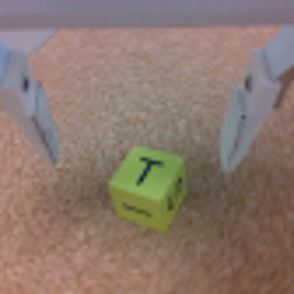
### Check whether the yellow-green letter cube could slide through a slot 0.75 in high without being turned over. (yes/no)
No

